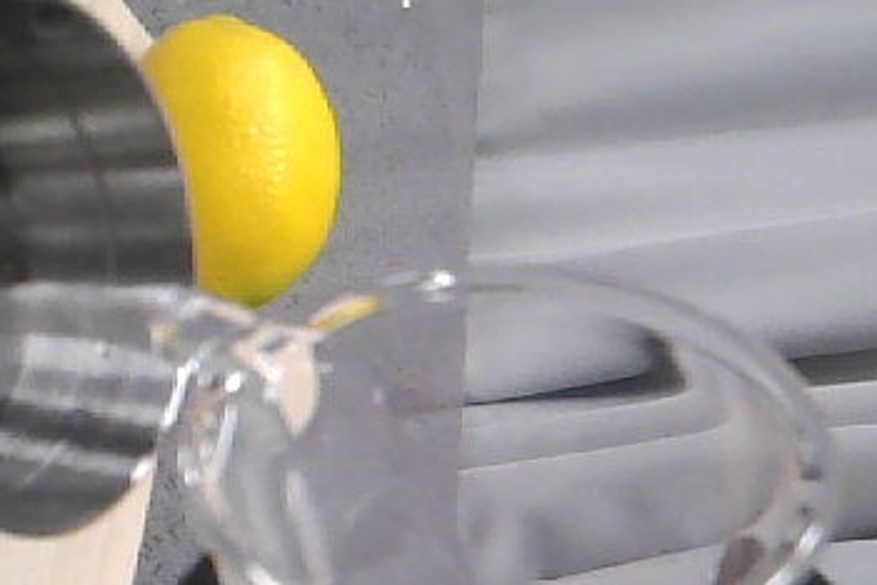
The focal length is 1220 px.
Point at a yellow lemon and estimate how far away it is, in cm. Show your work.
Location: (243, 103)
Edge pixels: (219, 15), (289, 287)
Size in the image = sqrt((289 - 219)**2 + (287 - 15)**2) = 281 px
Actual size ~ 8.1 cm
Distance from the camera = focal length * actual size / size in the image = 1220 * 8.1 / 281 = 35.2 cm
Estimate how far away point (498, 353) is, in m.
0.109
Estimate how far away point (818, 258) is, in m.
0.703
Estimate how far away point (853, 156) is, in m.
0.776
